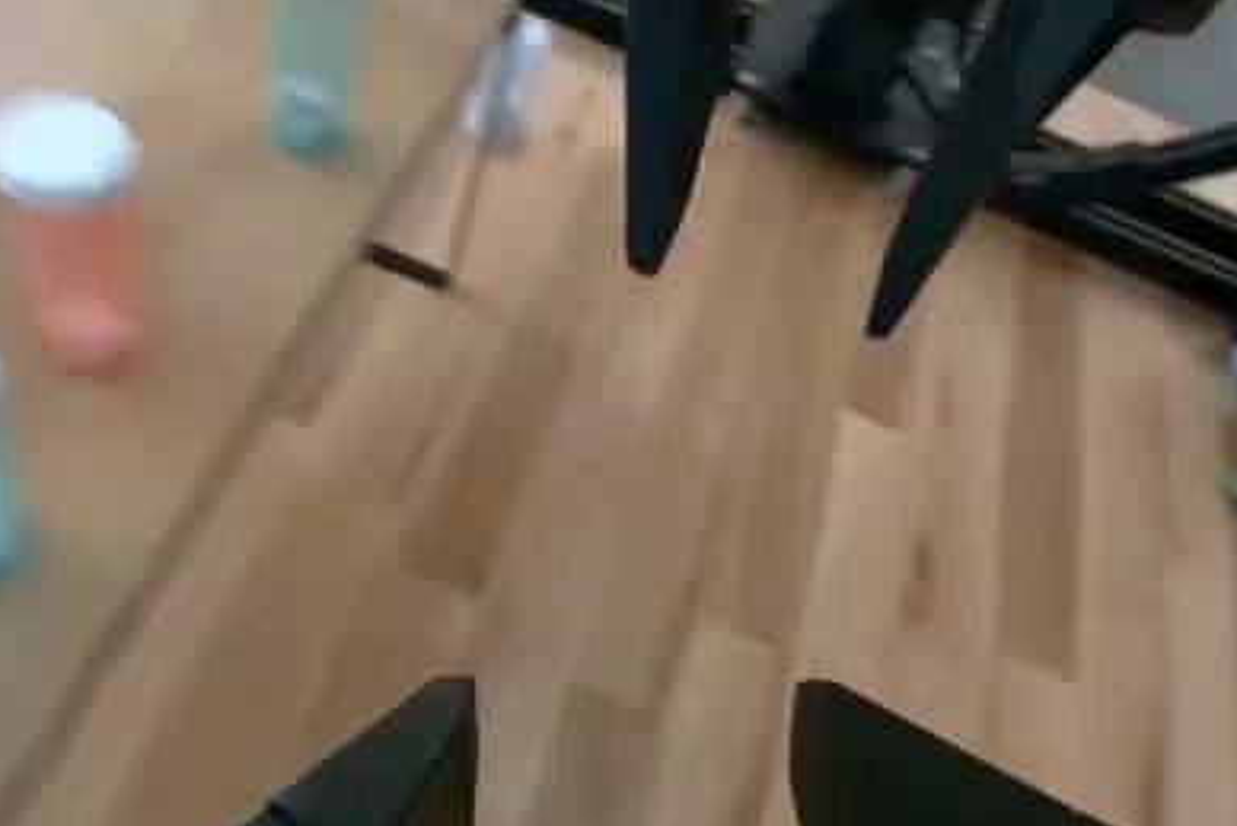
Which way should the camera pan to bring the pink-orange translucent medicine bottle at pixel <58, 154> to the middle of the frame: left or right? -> left
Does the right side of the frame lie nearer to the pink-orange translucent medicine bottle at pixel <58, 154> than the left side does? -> no
